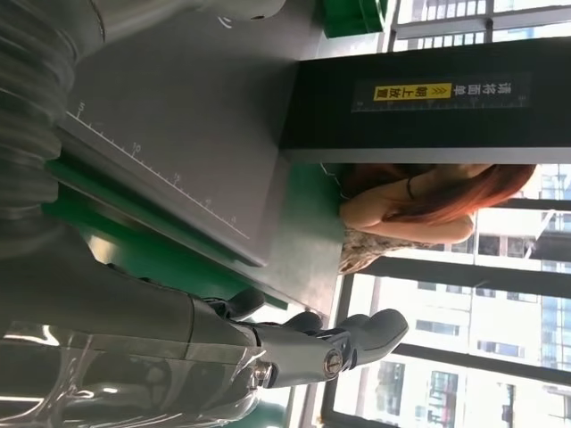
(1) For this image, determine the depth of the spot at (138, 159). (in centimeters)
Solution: 26.4 centimeters
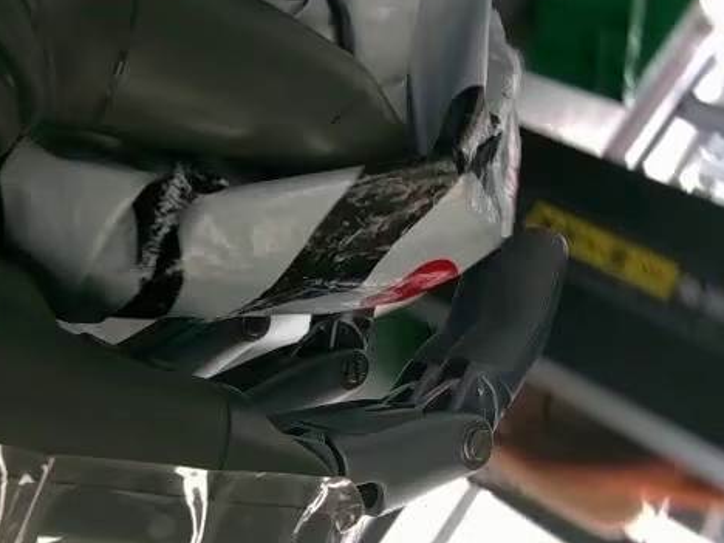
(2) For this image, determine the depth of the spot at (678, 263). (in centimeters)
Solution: 28.9 centimeters
